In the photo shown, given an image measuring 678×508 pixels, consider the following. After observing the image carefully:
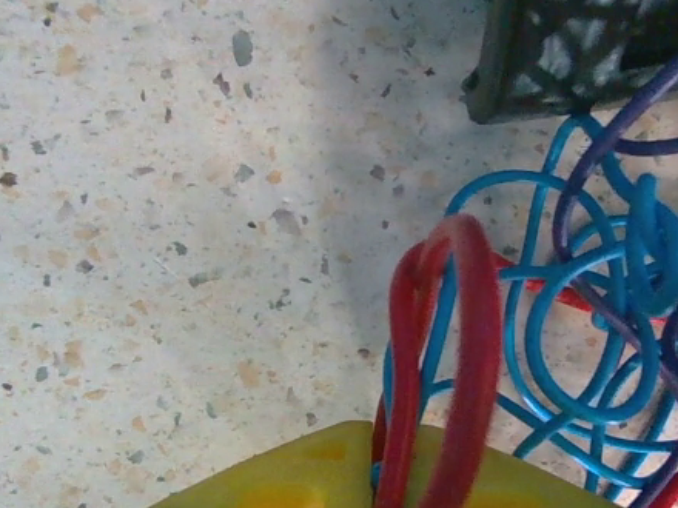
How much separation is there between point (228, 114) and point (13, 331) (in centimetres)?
4.7

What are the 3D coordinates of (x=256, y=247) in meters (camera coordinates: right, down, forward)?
(-0.013, -0.001, 0.098)

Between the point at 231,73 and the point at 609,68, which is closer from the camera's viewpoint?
the point at 609,68

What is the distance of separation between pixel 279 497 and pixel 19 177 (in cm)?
6.3

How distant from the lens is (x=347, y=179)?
0.099 m

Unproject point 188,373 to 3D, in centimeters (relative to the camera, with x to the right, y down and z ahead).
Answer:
(-2.4, 1.9, 9.8)

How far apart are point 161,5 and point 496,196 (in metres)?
0.063

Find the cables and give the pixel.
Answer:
[652, 260]

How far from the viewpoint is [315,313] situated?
0.099 m

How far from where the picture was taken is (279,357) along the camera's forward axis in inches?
3.91

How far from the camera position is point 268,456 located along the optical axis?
79 mm

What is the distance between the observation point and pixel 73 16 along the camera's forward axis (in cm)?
9.4

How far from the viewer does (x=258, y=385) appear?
0.326 feet

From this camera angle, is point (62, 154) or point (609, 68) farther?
point (62, 154)

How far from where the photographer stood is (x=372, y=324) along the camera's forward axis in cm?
10.0

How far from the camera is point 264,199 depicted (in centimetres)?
9.8

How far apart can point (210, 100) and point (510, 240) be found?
0.180 ft
